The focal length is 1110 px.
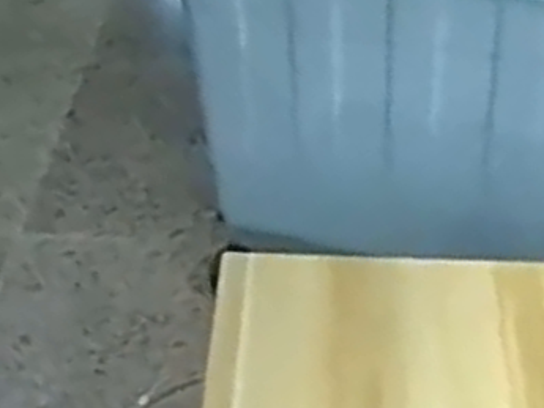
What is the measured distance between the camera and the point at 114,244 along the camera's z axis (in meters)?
2.05

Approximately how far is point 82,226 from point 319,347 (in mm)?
1193

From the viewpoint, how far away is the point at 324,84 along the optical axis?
1584 mm

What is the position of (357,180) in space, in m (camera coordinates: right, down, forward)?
(0.132, -0.037, 1.720)

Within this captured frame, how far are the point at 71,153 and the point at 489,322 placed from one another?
134.3 centimetres

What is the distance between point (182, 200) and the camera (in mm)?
2107

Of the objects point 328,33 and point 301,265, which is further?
point 328,33

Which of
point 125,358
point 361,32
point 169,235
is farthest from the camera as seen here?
point 169,235

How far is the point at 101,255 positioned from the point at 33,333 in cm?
21.1

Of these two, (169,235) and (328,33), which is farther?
(169,235)

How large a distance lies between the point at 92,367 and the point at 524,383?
40.77 inches

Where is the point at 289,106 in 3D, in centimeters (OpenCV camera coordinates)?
(2.6, -14.6, 164.0)

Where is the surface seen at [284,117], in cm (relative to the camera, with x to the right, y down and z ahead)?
(1.9, -13.1, 166.2)

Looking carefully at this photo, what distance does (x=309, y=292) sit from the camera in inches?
39.44

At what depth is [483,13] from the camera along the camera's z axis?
139.3 cm

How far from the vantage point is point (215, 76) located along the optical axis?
161.0 centimetres

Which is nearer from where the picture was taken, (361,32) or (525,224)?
(361,32)

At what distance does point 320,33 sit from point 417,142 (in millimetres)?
242

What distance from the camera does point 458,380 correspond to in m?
0.94

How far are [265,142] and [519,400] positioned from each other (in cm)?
85.4

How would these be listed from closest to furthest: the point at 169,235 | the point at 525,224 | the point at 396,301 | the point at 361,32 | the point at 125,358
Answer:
the point at 396,301, the point at 361,32, the point at 525,224, the point at 125,358, the point at 169,235

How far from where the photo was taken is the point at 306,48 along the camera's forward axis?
152.8 centimetres

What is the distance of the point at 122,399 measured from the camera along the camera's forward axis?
1.76 metres
